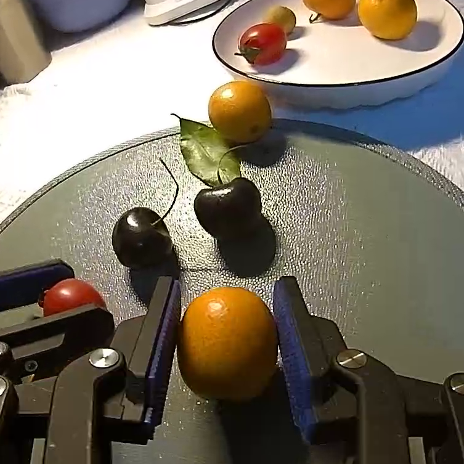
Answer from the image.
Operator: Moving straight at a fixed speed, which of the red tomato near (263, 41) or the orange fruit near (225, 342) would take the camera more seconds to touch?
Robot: the red tomato
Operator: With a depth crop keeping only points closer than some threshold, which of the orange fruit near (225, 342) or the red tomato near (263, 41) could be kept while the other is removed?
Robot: the orange fruit
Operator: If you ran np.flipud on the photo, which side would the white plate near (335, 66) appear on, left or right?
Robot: right
